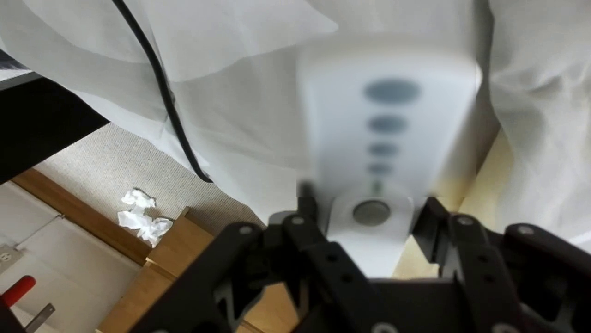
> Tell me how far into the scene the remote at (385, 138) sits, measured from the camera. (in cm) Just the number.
11.9
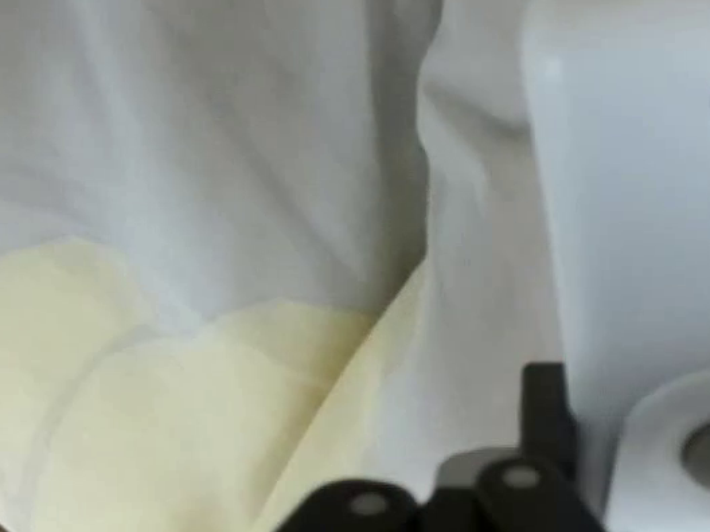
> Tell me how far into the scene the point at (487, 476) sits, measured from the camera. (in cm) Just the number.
12.3
